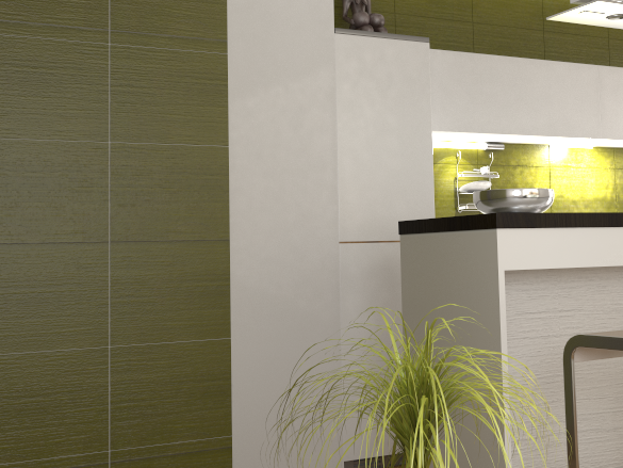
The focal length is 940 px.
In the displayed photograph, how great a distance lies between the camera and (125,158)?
4.01 metres

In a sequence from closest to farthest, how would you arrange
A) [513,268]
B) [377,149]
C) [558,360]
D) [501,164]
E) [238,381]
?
[513,268], [558,360], [238,381], [377,149], [501,164]

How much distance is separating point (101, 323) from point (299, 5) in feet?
5.52

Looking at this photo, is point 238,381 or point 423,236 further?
point 238,381

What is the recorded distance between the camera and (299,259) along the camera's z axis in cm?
433

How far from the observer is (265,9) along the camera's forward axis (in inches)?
169

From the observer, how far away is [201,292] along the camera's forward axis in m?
4.13

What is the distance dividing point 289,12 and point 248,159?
72 centimetres

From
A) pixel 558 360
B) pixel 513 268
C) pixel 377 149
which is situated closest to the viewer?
pixel 513 268

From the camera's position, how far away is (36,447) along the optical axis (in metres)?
3.84

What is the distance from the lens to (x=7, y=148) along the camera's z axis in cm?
382

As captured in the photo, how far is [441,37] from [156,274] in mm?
2234

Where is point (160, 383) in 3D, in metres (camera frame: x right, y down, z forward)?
(-0.62, 0.62, 4.05)

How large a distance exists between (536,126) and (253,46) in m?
1.73

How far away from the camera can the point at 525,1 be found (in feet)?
18.1

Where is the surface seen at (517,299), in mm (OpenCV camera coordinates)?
(754, 239, 3445)

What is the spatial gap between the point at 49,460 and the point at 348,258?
1534mm

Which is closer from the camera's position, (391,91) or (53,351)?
(53,351)

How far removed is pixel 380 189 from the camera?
178 inches

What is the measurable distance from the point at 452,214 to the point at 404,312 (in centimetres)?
162

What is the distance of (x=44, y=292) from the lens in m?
3.86

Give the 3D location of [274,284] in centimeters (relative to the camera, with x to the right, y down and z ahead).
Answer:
(-16, 22, 428)
